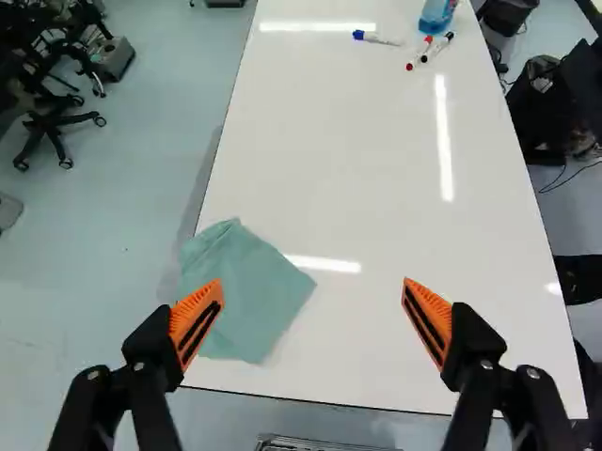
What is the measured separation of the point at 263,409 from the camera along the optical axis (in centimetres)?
95.6

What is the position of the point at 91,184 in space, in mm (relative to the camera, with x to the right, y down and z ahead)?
(-1390, -319, 1394)

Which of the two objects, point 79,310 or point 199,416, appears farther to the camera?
point 79,310

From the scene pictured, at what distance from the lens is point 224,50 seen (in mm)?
1761

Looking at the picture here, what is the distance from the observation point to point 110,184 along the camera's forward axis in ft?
4.54

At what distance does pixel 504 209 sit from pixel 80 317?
5.722 feet

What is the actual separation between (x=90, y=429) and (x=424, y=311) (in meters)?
0.17

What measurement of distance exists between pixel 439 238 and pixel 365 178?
16.2 cm

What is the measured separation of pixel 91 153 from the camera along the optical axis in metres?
1.49

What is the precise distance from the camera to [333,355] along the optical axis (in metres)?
0.31

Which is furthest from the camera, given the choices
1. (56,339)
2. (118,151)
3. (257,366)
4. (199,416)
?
(118,151)

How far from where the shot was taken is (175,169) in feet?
4.56

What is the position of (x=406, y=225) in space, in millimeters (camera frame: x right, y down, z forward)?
(163, -16, 379)

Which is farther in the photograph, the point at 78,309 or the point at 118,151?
the point at 118,151

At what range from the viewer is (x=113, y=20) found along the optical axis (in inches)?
81.52

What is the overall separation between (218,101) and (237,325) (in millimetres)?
1742

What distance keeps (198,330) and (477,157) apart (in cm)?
52.0

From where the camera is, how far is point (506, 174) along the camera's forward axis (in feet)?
1.33

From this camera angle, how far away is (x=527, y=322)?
320mm

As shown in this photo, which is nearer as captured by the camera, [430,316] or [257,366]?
[430,316]

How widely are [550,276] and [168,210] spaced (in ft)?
5.06

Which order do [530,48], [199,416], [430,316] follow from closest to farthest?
[430,316]
[199,416]
[530,48]

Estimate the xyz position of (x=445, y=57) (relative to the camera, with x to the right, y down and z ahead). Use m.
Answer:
(0.318, -0.417, 0.517)
